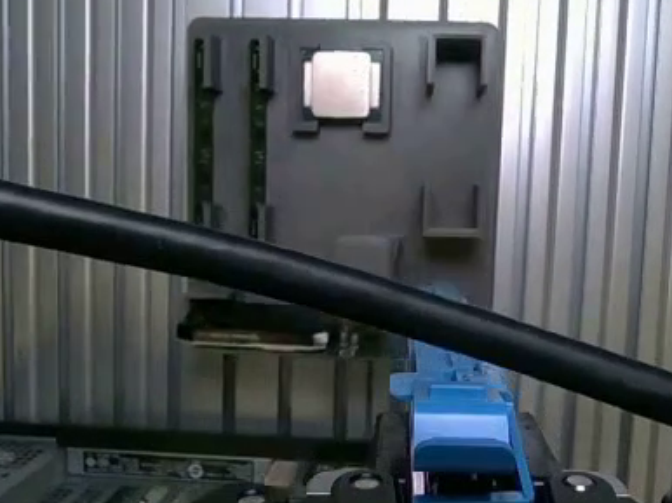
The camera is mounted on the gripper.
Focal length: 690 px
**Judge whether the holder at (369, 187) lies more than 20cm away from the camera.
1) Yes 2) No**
1) Yes

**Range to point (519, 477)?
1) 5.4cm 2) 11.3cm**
2) 11.3cm

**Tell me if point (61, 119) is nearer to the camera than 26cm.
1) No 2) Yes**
1) No

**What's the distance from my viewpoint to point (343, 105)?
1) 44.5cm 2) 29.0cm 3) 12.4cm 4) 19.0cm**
1) 44.5cm

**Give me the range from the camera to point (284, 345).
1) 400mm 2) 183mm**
1) 400mm

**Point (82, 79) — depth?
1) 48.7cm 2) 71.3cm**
1) 48.7cm

